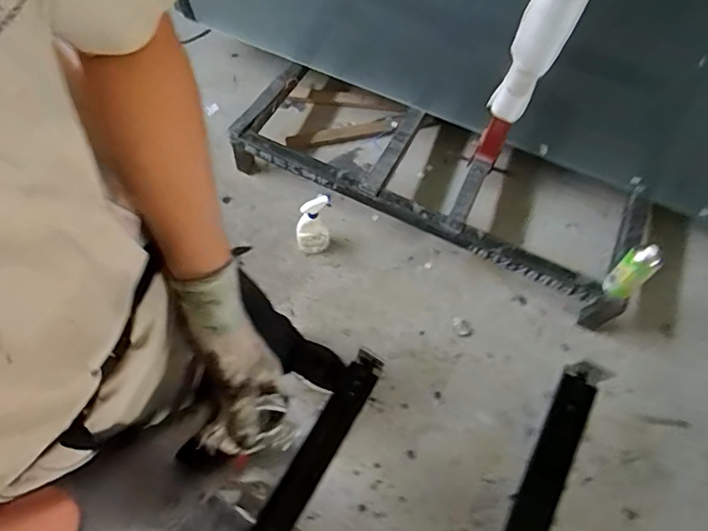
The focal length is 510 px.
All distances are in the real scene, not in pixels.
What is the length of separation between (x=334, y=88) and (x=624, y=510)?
61.32 inches

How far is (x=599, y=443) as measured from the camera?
1.471 metres

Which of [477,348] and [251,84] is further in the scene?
[251,84]

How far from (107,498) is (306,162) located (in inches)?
49.26

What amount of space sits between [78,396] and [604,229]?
5.669 feet

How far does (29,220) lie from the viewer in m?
0.282

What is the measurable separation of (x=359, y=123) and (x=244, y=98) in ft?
1.661

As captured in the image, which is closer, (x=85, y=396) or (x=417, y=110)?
(x=85, y=396)

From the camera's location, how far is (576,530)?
1.384 metres

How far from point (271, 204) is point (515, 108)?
0.799m

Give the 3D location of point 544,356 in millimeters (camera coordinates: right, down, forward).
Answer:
(535, 252, 1526)

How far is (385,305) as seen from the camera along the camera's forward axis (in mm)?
1598

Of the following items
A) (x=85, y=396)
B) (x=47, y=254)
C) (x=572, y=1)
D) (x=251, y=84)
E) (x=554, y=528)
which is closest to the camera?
(x=47, y=254)

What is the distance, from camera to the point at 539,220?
5.908 ft

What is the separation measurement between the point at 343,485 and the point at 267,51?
1.477m

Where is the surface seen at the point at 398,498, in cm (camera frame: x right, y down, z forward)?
(10.9, 58.9, 137.0)

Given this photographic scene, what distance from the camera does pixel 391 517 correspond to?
1.347 meters

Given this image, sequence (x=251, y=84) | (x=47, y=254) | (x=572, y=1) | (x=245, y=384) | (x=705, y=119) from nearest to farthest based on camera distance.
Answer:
1. (x=47, y=254)
2. (x=245, y=384)
3. (x=572, y=1)
4. (x=705, y=119)
5. (x=251, y=84)

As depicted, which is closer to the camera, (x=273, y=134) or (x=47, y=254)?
(x=47, y=254)

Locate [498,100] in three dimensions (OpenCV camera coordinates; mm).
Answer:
(388, -448, 1380)

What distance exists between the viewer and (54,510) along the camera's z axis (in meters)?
0.385

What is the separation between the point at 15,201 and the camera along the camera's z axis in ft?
0.883

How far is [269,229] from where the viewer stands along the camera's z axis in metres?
1.642
